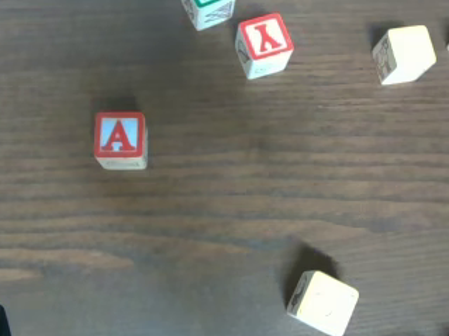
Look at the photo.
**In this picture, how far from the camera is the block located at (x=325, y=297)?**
27.3 cm

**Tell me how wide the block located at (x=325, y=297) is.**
3.5 cm

